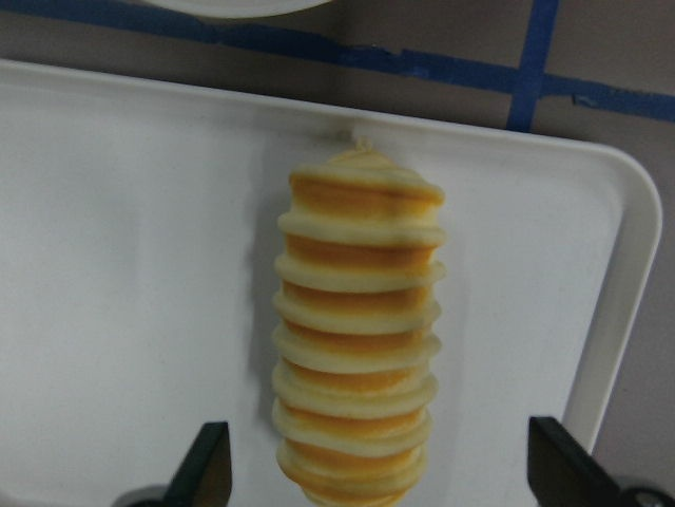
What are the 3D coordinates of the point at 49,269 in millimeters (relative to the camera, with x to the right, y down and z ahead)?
(-130, 7, 218)

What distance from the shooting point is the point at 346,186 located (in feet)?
0.550

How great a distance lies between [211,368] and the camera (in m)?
0.229

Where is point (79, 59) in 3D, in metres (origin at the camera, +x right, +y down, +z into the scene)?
(-0.105, -0.078, 0.197)

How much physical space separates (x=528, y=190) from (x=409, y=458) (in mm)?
120

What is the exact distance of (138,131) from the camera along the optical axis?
0.201 m

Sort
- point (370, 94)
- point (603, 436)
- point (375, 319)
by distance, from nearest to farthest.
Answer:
1. point (375, 319)
2. point (370, 94)
3. point (603, 436)

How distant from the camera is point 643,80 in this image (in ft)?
0.628

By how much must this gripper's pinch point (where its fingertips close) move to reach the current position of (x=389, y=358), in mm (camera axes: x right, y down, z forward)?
(6, -19, 19)

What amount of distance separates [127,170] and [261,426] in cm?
13.2

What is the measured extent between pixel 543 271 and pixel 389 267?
82 millimetres

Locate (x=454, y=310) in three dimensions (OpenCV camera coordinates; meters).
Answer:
(0.051, 0.025, 0.218)

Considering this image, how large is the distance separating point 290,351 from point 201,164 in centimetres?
8.5

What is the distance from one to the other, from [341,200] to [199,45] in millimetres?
88

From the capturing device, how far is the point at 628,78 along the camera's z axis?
0.628 ft

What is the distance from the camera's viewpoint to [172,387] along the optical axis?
23.2cm

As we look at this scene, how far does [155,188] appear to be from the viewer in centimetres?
20.7

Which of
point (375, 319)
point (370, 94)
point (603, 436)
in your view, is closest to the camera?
point (375, 319)

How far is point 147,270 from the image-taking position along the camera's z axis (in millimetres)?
217

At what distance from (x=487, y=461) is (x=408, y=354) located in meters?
0.097

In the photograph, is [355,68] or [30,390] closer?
[355,68]

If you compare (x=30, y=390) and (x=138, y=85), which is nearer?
(x=138, y=85)

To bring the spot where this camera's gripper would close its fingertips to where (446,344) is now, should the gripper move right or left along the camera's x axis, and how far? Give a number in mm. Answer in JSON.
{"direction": "right", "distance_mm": 37}

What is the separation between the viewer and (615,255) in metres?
0.209

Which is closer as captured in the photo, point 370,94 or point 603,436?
point 370,94

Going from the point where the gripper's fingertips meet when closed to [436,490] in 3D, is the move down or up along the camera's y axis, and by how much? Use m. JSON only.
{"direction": "down", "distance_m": 0.060}

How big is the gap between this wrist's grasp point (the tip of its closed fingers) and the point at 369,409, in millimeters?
21
